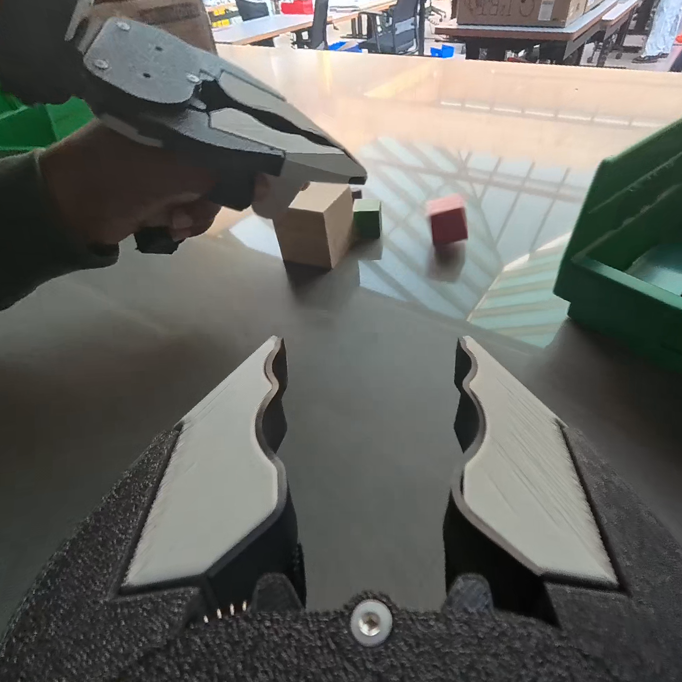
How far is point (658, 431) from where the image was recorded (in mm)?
191

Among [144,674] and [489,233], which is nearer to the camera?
[144,674]

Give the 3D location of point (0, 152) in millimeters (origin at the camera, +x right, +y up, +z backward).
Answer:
(-375, 205, -493)

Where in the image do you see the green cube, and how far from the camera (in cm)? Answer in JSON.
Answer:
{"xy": [367, 218], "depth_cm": 35.9}

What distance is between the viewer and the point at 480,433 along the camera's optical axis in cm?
8.9

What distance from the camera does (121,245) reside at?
0.415 metres

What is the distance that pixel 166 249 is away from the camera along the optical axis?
304 mm

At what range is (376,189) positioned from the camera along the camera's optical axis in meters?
0.444

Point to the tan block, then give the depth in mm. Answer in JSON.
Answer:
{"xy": [314, 231], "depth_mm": 323}

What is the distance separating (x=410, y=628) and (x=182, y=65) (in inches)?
11.16

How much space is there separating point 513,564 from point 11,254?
313mm

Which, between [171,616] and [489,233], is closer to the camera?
[171,616]

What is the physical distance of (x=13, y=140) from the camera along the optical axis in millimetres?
618

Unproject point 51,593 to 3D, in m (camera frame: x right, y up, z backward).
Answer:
(-0.043, -0.039, -0.059)

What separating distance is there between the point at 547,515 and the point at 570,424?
167mm

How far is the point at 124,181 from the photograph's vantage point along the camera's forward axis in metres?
0.250

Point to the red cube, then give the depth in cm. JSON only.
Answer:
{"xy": [448, 219], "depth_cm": 33.0}

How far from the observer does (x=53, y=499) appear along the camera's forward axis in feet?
0.704

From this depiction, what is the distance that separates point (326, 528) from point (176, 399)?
134 millimetres
